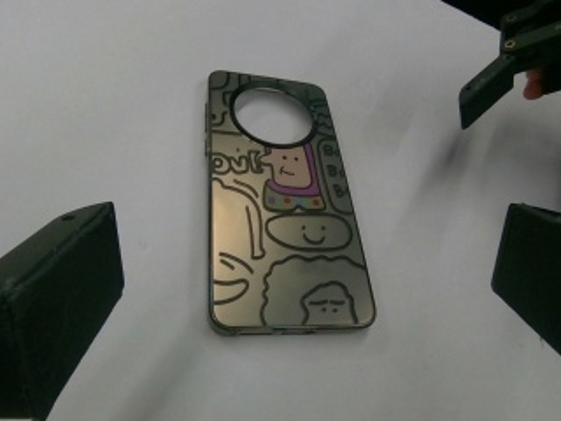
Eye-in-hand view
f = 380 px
Q: Exceeds 20 cm in width: the dark cartoon-printed phone case at (288, 267)?
A: No.
Q: depth from camera for the dark cartoon-printed phone case at (288, 267)
Answer in centimetres. A rough figure will do.
A: 18 cm.
